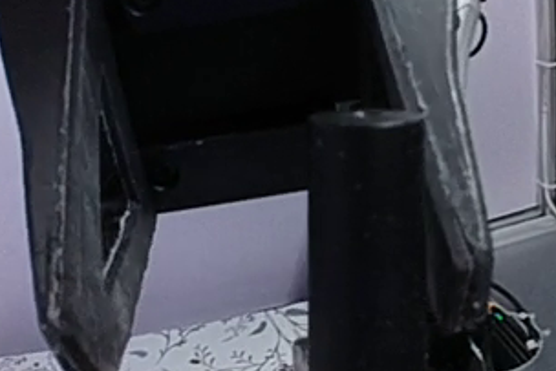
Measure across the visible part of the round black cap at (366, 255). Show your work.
Physical span ≈ 1.4 cm
Opposite edges: (310, 255), (425, 255)
Span in the image = 425 - 310 = 115 px
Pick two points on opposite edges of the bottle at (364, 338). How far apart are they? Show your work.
Physical span ≈ 1.5 cm
Opposite edges: (310, 338), (427, 338)
Span in the image = 427 - 310 = 117 px
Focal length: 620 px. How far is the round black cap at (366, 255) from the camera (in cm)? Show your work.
Distance from the camera = focal length * physical span / span in the image = 620 * 1.4 / 115 = 7.5 cm
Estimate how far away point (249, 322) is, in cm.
62.8
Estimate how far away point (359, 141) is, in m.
0.070
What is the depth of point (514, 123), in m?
0.745
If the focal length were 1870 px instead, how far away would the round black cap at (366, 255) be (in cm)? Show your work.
Distance from the camera = focal length * physical span / span in the image = 1870 * 1.4 / 115 = 22.8 cm
